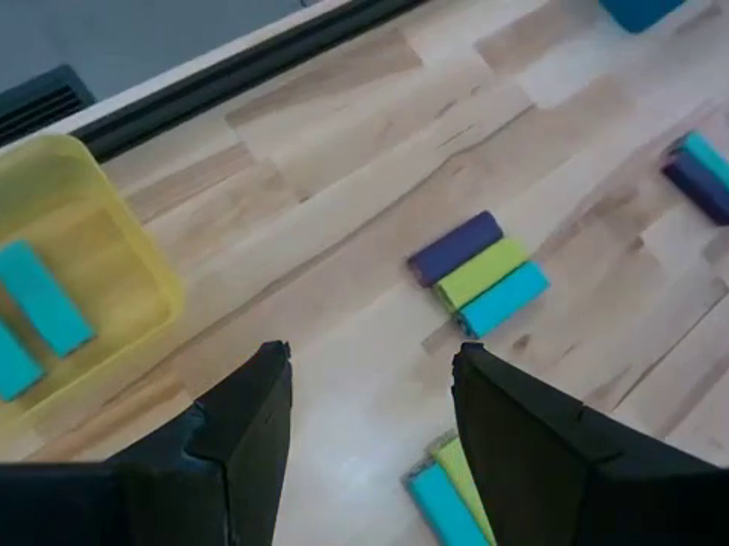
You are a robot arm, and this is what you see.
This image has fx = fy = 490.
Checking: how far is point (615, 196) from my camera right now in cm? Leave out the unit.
44.1
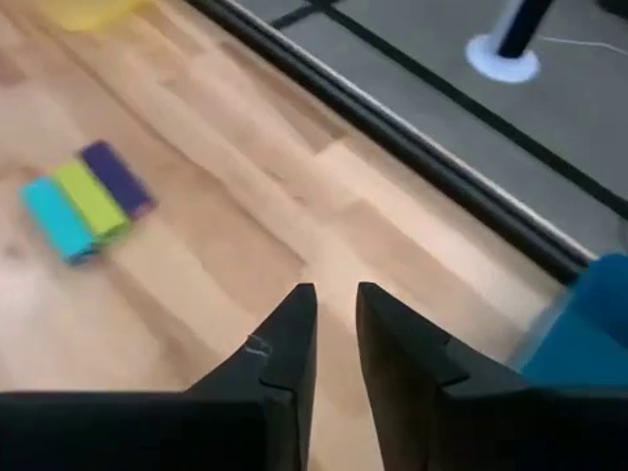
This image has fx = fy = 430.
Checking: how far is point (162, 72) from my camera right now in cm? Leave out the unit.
40.5
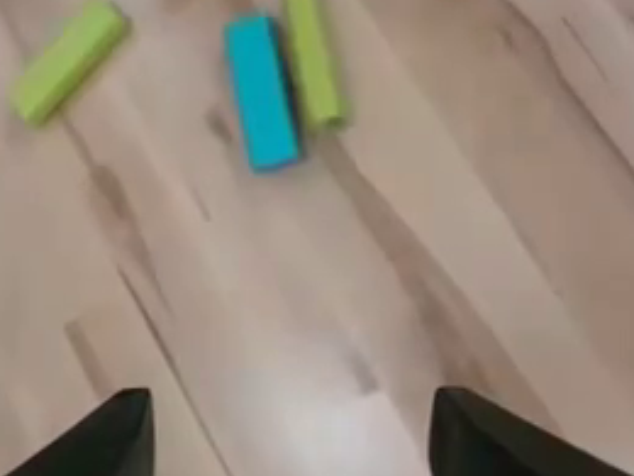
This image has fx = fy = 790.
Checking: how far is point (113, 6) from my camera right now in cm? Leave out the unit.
43.2
